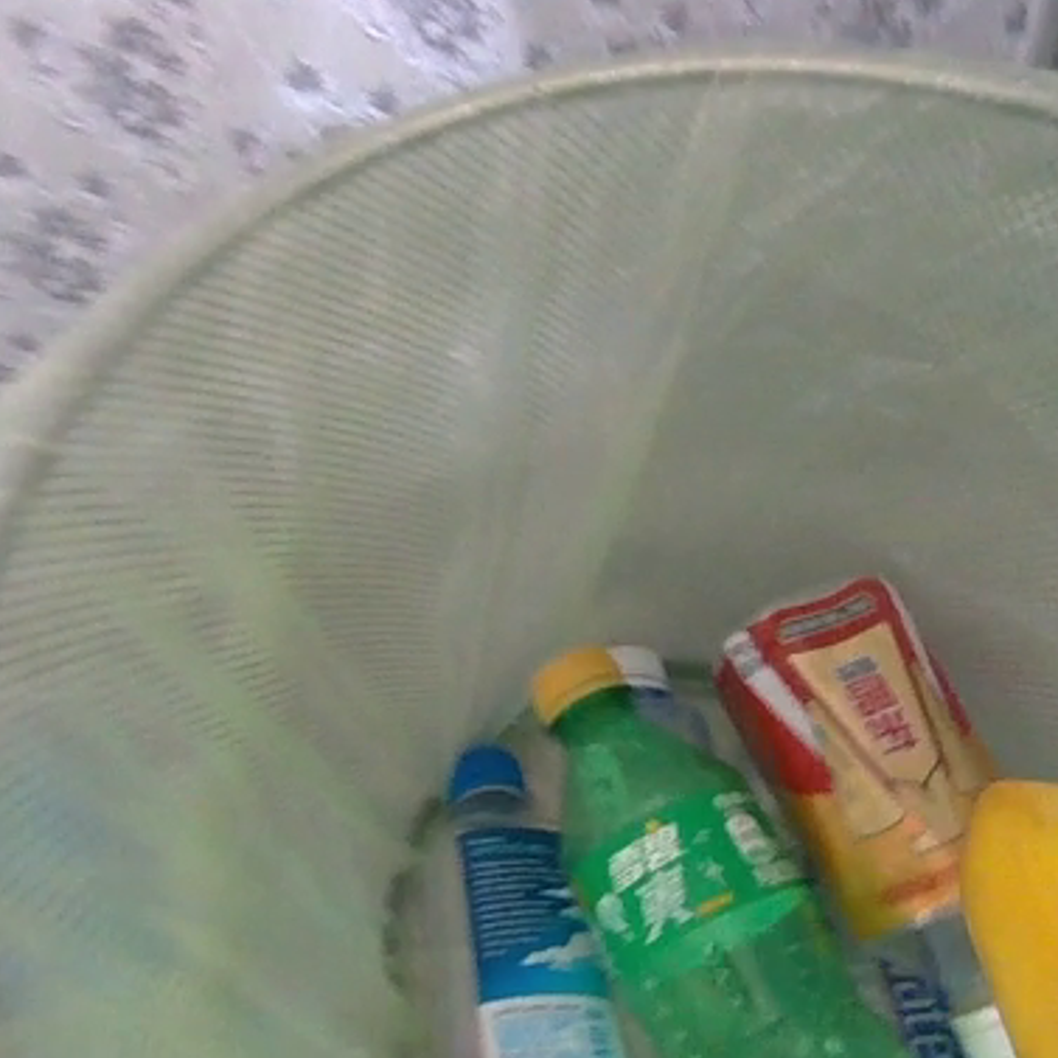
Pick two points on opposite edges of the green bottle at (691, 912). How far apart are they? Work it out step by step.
Actual size ≈ 6.3 cm
Edges: (604, 963), (791, 854)
Size in the image = √((791 - 604)² + (963 - 854)²) = 216 px
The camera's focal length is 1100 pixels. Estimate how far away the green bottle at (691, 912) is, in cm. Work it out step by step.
Distance = focal length × actual size / size in the image = 1100 × 6.3 / 216 = 32.1 cm
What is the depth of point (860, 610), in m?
0.330
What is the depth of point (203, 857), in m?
0.238
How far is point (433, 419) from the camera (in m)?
0.296
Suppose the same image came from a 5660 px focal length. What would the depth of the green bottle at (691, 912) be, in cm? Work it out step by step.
Distance = focal length × actual size / size in the image = 5660 × 6.3 / 216 = 165.1 cm
